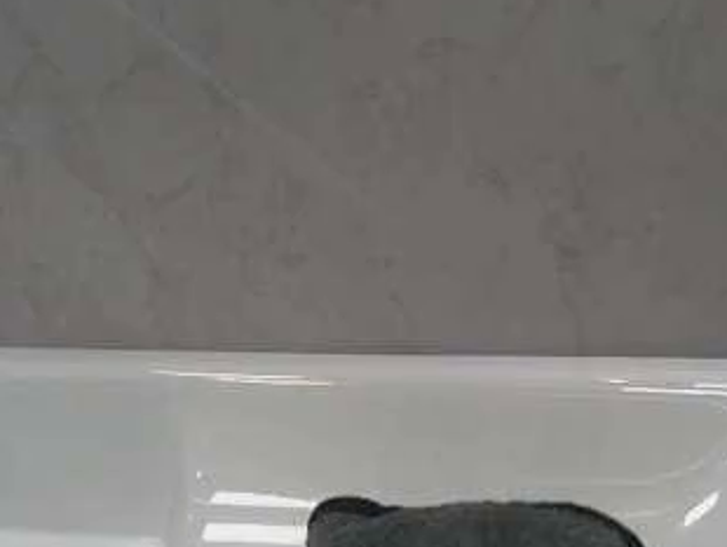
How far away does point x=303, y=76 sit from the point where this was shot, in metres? 0.318 metres
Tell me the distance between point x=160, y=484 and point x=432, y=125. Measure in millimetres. 165 millimetres
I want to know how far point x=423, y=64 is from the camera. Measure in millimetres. 307 millimetres
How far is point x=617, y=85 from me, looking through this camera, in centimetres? 29.3 centimetres
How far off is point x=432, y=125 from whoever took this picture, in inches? 12.2 inches
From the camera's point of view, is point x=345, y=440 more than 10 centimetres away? yes
